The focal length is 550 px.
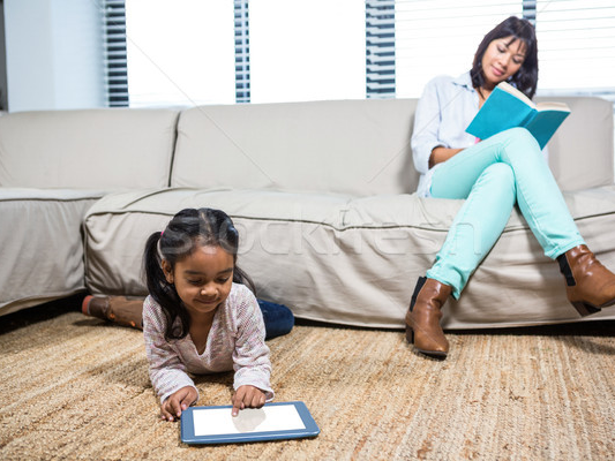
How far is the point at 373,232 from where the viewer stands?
4.42 ft

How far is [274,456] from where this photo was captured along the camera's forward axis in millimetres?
735

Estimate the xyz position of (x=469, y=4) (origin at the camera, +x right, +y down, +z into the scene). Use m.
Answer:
(0.74, -1.04, 2.51)

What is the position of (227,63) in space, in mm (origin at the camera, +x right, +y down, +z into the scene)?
(-400, -840, 2801)

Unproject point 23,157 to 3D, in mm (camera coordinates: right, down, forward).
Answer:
(-1076, -278, 2128)

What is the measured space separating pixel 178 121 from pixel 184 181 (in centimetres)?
27

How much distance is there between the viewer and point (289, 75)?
9.06ft

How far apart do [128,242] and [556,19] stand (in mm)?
2057

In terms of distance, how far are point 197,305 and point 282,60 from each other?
210 cm

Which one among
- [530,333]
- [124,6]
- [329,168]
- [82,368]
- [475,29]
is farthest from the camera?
[124,6]

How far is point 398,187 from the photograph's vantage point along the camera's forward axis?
6.01 ft

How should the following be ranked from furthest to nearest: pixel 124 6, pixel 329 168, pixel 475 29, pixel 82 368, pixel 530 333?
pixel 124 6 > pixel 475 29 > pixel 329 168 > pixel 530 333 > pixel 82 368

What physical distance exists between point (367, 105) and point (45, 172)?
1.22 m

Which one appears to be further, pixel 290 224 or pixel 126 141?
pixel 126 141

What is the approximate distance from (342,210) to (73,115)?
52.0 inches

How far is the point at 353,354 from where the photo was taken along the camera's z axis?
1198 millimetres

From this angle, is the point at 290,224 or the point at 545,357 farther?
the point at 290,224

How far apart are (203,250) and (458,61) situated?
6.78 feet

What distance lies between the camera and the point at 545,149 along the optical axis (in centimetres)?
167

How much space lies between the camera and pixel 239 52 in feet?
9.32

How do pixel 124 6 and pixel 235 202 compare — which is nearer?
pixel 235 202

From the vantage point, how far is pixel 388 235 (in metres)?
1.34

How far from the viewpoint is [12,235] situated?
135cm
